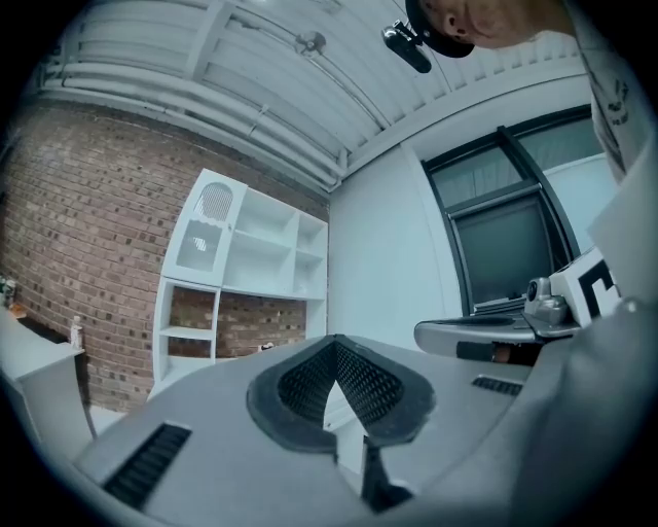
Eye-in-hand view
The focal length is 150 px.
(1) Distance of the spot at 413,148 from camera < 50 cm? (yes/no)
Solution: no
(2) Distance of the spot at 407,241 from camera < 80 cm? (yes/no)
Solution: no
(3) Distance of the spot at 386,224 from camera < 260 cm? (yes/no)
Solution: yes
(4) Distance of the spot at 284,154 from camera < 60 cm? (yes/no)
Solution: no
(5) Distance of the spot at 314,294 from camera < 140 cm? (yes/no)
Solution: yes
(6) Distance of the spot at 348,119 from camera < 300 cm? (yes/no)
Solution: yes
